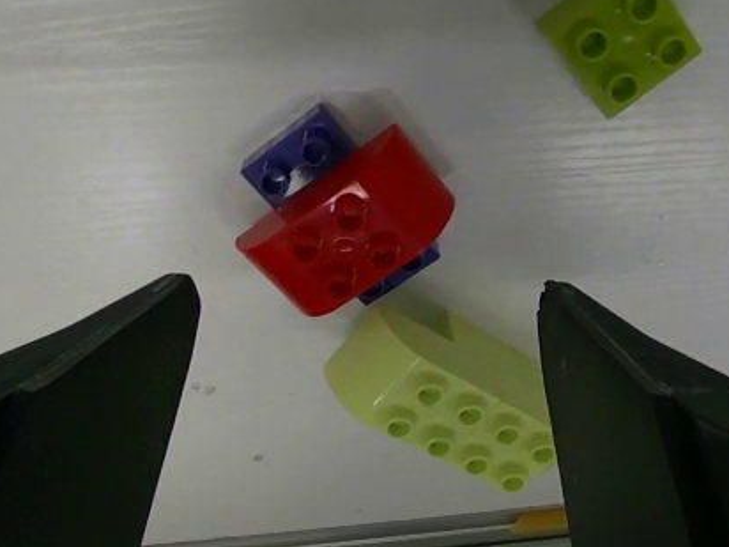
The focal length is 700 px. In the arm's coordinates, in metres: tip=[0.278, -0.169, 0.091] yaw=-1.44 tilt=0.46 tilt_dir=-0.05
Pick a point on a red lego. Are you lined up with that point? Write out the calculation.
Red lego: at (347, 220)
Spot straight below the gripper: (351, 197)
Error right in the image ≈ -0.001 m
Error up in the image ≈ -0.007 m
Image right, in the arm's axes = (cos(yaw), sin(yaw)) = (cos(-1.44), sin(-1.44)) = (0.130, -0.991)
Image up, in the arm's axes = (-sin(yaw), cos(yaw)) = (0.991, 0.130)
Move = error right × image right + error up × image up = -0.001 × (0.130, -0.991) + (-0.007) × (0.991, 0.130) = (-0.007, 0.000) m
Goal = tip + move = (0.278, -0.169) + (-0.007, 0.000) = (0.271, -0.169) m
Distance to move = √((-0.007)² + 0.000²) = 0.007 m
Lined up (within 0.02 m)? 0.007 < 0.02, so yes
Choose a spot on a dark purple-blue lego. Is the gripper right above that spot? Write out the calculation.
Dark purple-blue lego: at (299, 151)
Spot straight below the gripper: (351, 197)
Error right in the image ≈ -0.014 m
Error up in the image ≈ 0.009 m
Image right, in the arm's axes = (cos(yaw), sin(yaw)) = (cos(-1.44), sin(-1.44)) = (0.130, -0.991)
Image up, in the arm's axes = (-sin(yaw), cos(yaw)) = (0.991, 0.130)
Move = error right × image right + error up × image up = -0.014 × (0.130, -0.991) + 0.009 × (0.991, 0.130) = (0.007, 0.015) m
Goal = tip + move = (0.278, -0.169) + (0.007, 0.015) = (0.285, -0.154) m
Distance to move = √(0.007² + 0.015²) = 0.017 m
Lined up (within 0.02 m)? 0.017 < 0.02, so yes
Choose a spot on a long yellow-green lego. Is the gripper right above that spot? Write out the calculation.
Long yellow-green lego: at (450, 395)
Spot straight below the gripper: (351, 197)
Error right in the image ≈ 0.030 m
Error up in the image ≈ -0.064 m
Image right, in the arm's axes = (cos(yaw), sin(yaw)) = (cos(-1.44), sin(-1.44)) = (0.130, -0.991)
Image up, in the arm's axes = (-sin(yaw), cos(yaw)) = (0.991, 0.130)
Move = error right × image right + error up × image up = 0.030 × (0.130, -0.991) + (-0.064) × (0.991, 0.130) = (-0.060, -0.038) m
Goal = tip + move = (0.278, -0.169) + (-0.060, -0.038) = (0.218, -0.207) m
Distance to move = √((-0.060)² + (-0.038)²) = 0.071 m
Lined up (within 0.02 m)? 0.071 ≥ 0.02, so no
